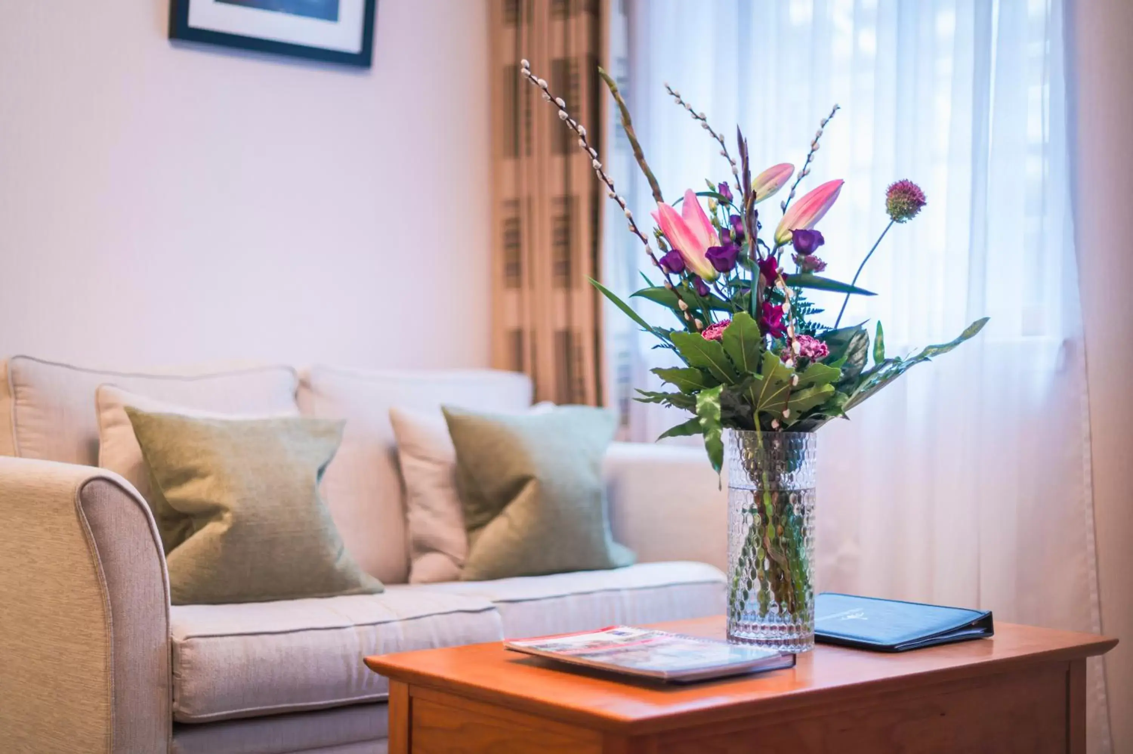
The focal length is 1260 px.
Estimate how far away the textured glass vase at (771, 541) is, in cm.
170.9
